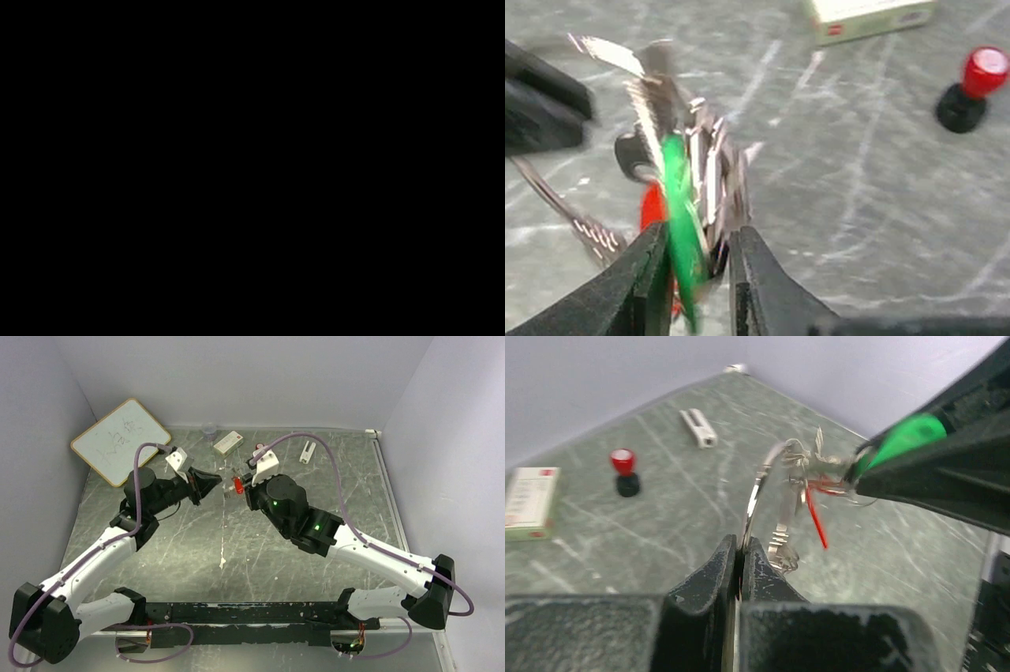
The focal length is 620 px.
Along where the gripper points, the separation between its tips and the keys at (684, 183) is 0.8 centimetres.
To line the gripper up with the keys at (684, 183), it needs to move 0.7 centimetres to the left.
